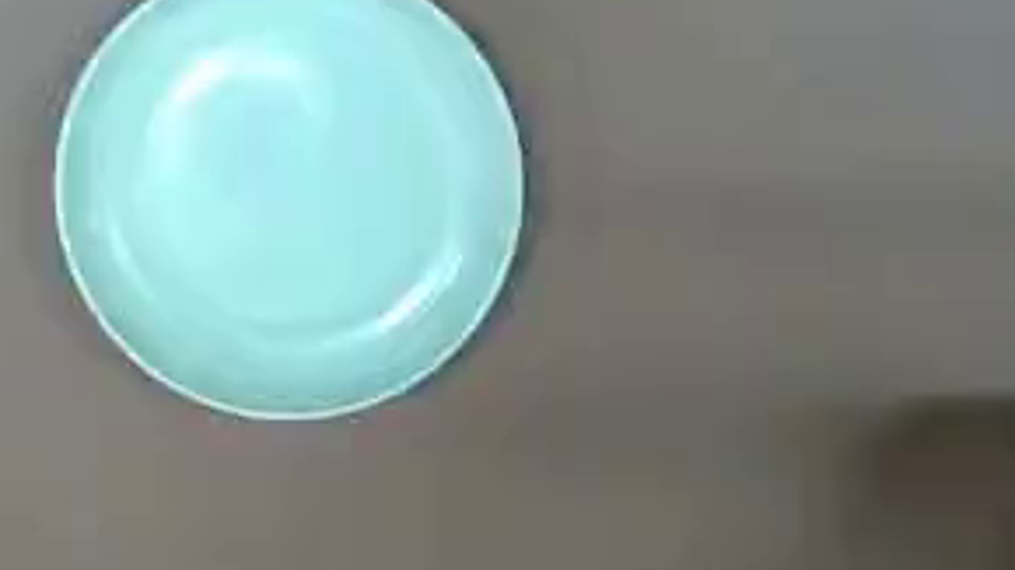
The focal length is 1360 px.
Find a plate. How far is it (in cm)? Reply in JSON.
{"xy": [292, 183], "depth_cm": 59.4}
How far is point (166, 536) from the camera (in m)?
0.630
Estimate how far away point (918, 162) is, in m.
0.604
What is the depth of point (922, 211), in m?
0.607
